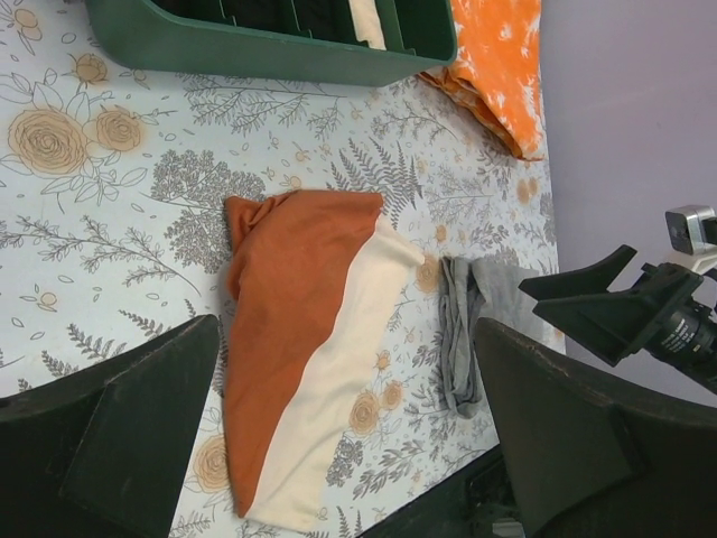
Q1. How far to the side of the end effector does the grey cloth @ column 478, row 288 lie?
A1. With respect to the gripper tips, the lateral displacement of the grey cloth @ column 478, row 288 is 0.143 m right.

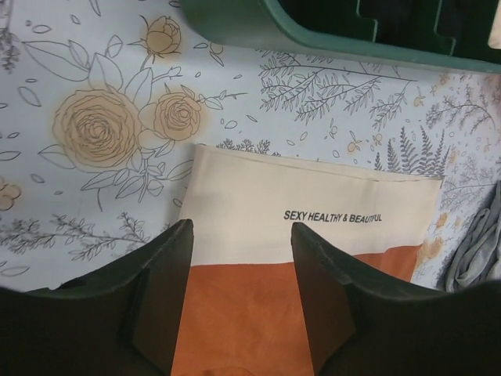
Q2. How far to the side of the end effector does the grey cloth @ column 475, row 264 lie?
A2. With respect to the gripper tips, the lateral displacement of the grey cloth @ column 475, row 264 is 0.303 m right.

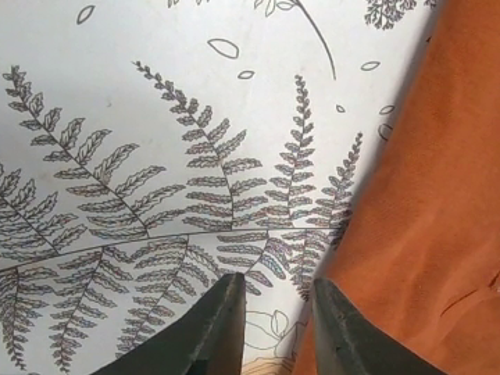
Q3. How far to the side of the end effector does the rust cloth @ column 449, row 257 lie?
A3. With respect to the gripper tips, the lateral displacement of the rust cloth @ column 449, row 257 is 0.059 m right.

